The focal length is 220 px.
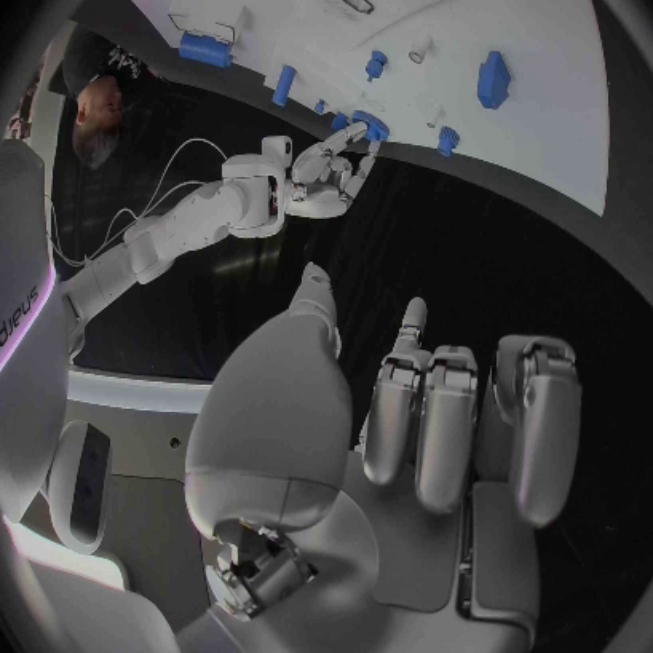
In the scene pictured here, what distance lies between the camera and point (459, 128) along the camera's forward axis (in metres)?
0.161

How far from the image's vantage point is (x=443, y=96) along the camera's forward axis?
0.433ft

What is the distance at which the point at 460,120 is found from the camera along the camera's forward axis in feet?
0.482

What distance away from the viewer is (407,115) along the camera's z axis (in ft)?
0.666

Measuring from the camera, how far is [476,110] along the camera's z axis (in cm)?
11.9

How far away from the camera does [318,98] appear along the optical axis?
0.241m

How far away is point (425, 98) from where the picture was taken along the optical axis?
151 mm

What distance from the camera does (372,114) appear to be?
0.819ft
